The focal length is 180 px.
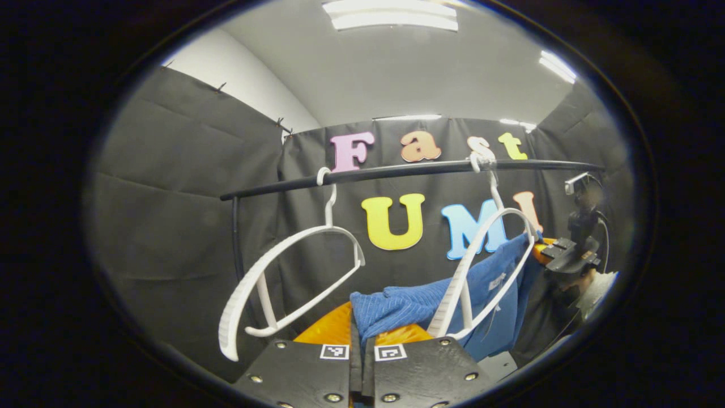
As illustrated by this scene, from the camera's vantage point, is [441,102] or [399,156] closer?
[399,156]

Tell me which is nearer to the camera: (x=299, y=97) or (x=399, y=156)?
(x=399, y=156)

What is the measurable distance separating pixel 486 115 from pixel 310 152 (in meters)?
2.676

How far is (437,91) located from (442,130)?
4.759 feet

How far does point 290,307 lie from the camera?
79.2cm

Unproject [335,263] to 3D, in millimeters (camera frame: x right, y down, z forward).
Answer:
(-130, 317, 847)

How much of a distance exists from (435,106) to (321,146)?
2.047 meters

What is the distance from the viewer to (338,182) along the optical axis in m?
0.255

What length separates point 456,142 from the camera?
3.180 ft

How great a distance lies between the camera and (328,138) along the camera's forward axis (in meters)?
1.116

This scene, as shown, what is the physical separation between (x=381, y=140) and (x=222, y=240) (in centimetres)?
107.9

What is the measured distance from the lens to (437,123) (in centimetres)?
103.6

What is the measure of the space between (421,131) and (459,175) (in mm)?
422

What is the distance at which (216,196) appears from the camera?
63.5 centimetres

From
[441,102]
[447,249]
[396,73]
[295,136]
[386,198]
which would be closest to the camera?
[447,249]

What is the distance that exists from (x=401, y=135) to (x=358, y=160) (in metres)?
0.333

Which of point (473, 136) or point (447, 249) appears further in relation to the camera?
point (473, 136)

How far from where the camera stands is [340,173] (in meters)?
0.253

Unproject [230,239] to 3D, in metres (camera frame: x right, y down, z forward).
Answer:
(-0.615, 0.175, 0.676)

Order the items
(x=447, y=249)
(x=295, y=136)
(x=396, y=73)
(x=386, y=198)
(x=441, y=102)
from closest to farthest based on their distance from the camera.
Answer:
1. (x=447, y=249)
2. (x=386, y=198)
3. (x=295, y=136)
4. (x=396, y=73)
5. (x=441, y=102)

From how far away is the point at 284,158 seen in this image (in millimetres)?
1090

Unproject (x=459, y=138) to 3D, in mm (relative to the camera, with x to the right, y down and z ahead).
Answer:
(628, -499, 974)

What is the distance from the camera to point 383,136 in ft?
3.487
